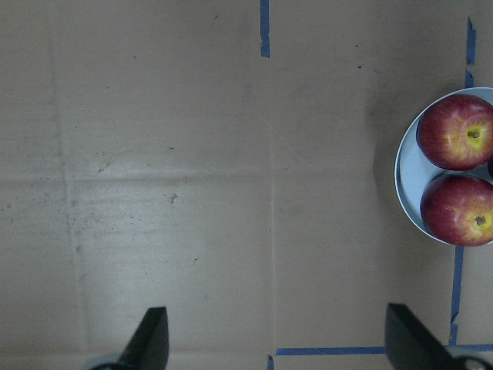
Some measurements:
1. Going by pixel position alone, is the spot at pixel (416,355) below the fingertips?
yes
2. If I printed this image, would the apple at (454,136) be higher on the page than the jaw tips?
yes
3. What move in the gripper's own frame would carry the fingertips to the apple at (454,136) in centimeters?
18.9cm to the right, 8.6cm up, 20.1cm forward
